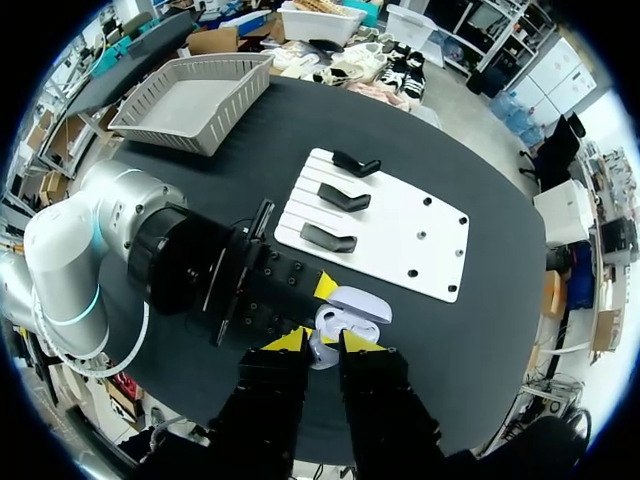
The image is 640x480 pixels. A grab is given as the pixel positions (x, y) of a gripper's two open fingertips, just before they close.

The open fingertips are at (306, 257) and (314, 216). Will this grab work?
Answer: Yes

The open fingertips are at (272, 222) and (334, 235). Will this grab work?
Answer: No

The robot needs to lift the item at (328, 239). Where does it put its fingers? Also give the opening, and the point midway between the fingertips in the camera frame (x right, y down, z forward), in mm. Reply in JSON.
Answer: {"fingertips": [[320, 257], [331, 227]], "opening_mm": 43, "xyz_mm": [2, -11, 275]}

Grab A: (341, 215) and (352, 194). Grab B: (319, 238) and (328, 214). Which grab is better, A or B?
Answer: A

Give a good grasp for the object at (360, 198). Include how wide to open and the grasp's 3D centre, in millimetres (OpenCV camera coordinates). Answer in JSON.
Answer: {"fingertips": [[336, 216], [345, 189]], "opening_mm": 43, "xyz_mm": [23, -67, 285]}

